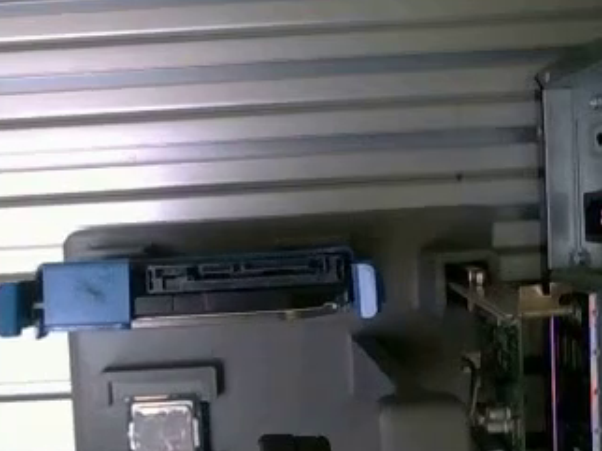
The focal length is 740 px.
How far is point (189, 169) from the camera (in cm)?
37.9
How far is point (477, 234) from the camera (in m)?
0.376
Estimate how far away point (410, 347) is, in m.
0.372
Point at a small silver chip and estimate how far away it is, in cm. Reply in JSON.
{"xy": [163, 427], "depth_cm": 36.2}
